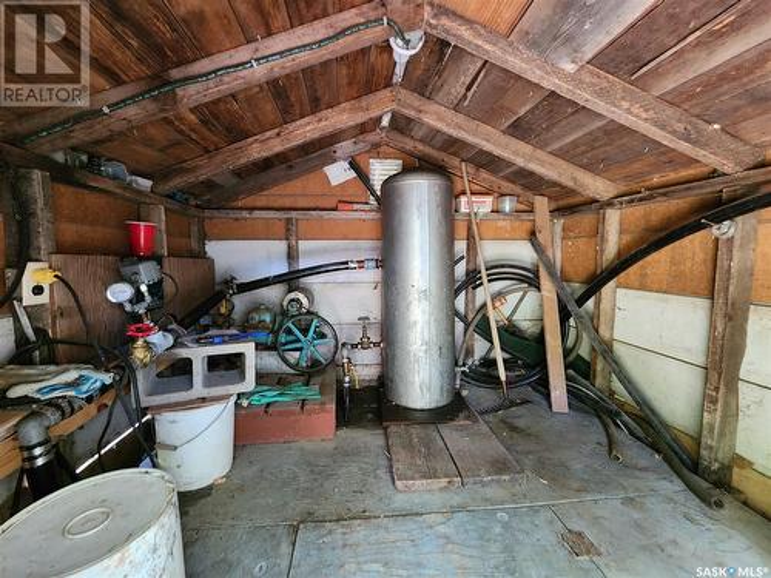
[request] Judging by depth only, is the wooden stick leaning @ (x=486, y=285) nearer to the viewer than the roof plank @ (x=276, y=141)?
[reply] no
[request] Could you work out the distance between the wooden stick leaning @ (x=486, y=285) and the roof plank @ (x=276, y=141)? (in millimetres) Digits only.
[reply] 1216
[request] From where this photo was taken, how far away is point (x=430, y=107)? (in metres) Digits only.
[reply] 1.682
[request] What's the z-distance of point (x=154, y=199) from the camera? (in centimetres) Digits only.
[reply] 174.1
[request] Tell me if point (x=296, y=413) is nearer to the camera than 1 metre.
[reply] no
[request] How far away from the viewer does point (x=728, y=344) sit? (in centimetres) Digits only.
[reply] 141.6
